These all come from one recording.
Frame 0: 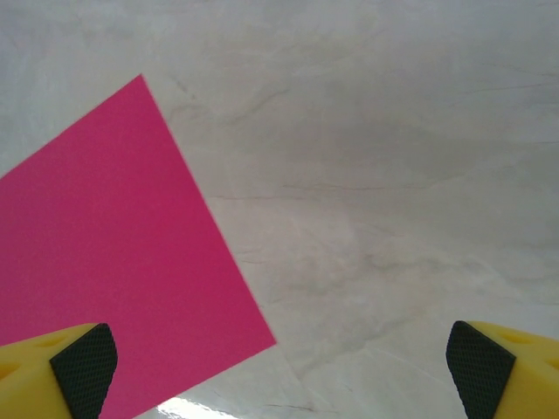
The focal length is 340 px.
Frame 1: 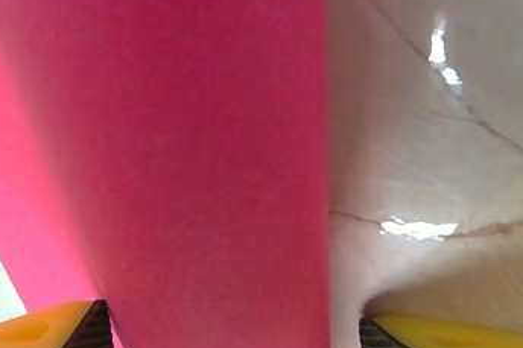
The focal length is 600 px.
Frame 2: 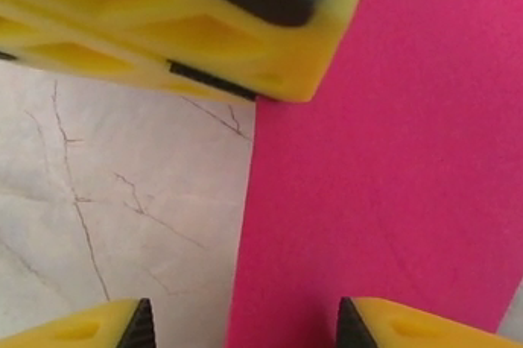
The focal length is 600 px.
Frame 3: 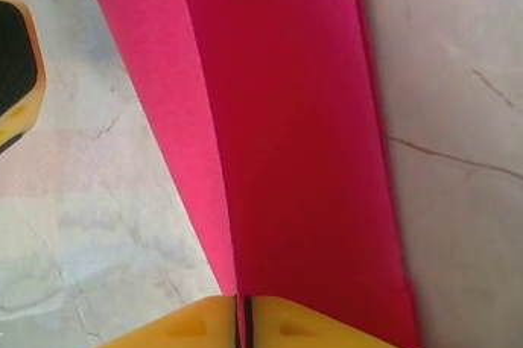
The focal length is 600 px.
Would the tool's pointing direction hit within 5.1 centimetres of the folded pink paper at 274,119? yes
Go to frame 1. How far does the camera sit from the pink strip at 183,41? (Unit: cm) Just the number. 5.6
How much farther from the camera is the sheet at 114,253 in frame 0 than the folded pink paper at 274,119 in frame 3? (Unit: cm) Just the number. 12.1
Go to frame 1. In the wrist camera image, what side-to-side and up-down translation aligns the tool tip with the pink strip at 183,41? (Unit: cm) 0.6 left, then 5.3 up
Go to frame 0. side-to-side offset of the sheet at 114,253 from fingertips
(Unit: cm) 10.4 left
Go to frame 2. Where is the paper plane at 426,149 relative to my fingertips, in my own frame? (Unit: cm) 4.0 right, then 0.6 up, then 4.5 forward
